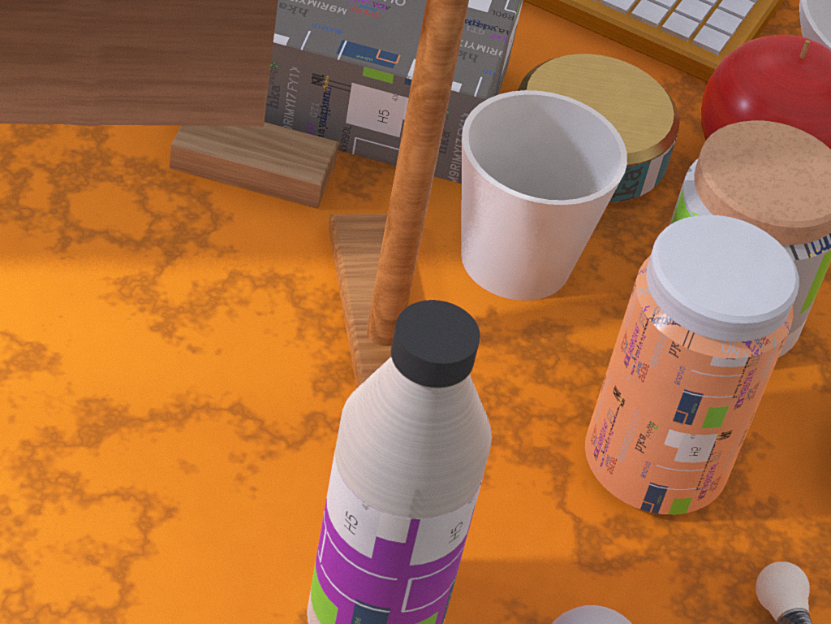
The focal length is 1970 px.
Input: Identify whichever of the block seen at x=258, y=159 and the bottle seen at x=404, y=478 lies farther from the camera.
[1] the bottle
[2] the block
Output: [2]
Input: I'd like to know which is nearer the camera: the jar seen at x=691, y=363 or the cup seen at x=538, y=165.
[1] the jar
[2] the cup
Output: [1]
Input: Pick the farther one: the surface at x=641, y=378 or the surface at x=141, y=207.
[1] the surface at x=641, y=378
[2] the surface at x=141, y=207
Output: [2]
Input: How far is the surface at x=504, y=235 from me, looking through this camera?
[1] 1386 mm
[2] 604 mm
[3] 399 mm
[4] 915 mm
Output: [4]
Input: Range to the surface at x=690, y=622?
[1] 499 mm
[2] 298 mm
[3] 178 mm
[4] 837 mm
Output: [4]
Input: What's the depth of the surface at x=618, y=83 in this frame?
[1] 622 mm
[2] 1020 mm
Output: [2]
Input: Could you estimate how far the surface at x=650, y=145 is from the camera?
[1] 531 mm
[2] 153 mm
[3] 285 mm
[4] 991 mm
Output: [4]
